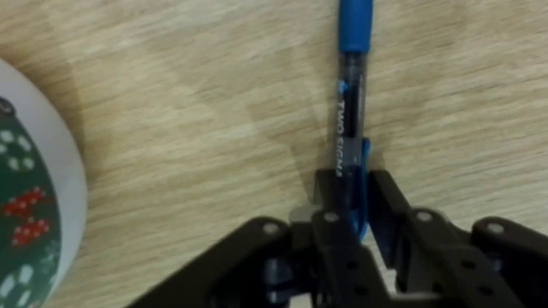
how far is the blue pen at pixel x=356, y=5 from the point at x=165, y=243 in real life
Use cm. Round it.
13
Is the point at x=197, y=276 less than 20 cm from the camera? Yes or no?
yes
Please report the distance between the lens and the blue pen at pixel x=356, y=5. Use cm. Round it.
15
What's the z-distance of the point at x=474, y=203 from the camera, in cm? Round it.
17
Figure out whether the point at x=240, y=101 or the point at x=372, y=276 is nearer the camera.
point at x=372, y=276
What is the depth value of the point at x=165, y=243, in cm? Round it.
19
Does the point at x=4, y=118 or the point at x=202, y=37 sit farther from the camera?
point at x=202, y=37
